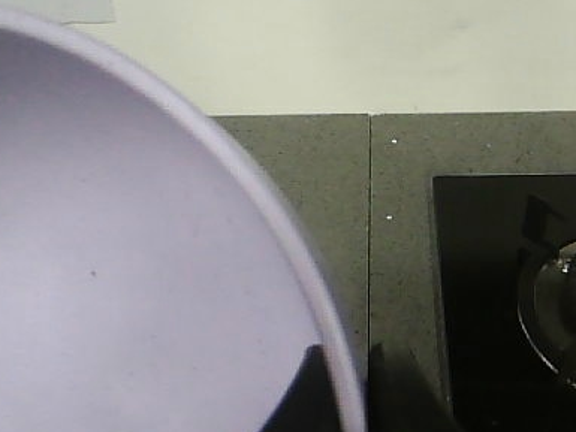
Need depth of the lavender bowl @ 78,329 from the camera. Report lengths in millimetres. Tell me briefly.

163 millimetres or so.

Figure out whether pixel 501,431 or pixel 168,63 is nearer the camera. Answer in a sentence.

Pretty sure it's pixel 501,431.

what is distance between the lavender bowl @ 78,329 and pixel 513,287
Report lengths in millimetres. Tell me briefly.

Just about 473 millimetres.

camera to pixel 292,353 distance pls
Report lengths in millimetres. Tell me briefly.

Close to 141 millimetres.

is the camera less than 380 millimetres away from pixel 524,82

no

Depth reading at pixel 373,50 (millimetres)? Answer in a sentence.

Pixel 373,50 sits about 732 millimetres away.

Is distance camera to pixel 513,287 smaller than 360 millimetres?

no

